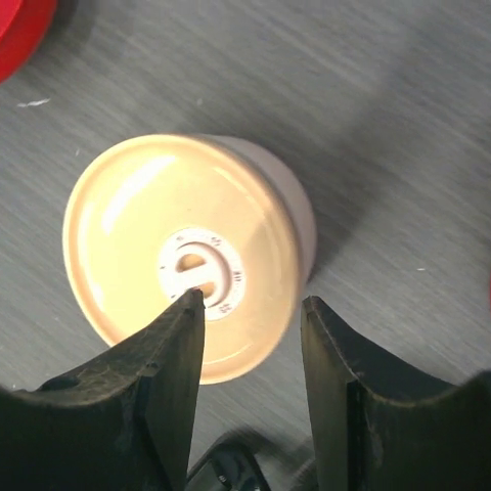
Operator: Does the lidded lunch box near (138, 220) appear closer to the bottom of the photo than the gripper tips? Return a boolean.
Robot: false
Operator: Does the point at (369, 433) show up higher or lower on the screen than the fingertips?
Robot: lower
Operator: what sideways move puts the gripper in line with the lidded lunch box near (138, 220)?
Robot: 5.1cm left
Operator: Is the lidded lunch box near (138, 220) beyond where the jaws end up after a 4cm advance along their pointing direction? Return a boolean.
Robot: true
